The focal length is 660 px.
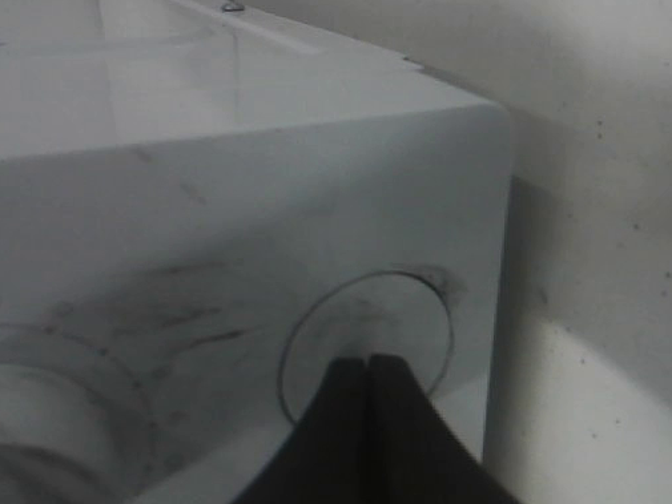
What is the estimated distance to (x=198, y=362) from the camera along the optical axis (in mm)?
107

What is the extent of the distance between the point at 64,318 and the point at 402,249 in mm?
54

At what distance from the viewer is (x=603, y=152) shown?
0.123m

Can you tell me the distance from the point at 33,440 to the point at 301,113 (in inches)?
2.35

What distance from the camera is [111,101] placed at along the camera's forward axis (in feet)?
0.371

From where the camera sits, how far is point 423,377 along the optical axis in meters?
0.129

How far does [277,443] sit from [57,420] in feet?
0.137

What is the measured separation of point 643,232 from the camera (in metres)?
0.118

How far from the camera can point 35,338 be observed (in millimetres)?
95

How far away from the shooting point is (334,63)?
0.148 meters

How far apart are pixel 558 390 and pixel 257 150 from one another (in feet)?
0.297

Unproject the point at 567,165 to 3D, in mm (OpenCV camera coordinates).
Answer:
(47, -17, 132)

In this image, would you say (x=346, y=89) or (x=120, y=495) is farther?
(x=346, y=89)

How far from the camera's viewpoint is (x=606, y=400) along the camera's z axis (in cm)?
13.4

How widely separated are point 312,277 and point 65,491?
46 millimetres

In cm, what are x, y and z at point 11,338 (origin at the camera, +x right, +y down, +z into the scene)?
(-4.4, 1.2, 9.3)

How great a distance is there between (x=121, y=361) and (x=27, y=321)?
15 mm

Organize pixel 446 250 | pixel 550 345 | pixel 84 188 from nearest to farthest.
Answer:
pixel 84 188, pixel 446 250, pixel 550 345

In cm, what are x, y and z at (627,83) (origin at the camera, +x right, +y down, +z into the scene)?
(5.1, -3.0, 11.5)

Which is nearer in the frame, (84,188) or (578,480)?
(84,188)

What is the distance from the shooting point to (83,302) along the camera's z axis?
0.096 meters

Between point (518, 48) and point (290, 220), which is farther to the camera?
point (518, 48)

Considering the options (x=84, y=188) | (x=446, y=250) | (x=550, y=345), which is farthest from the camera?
(x=550, y=345)
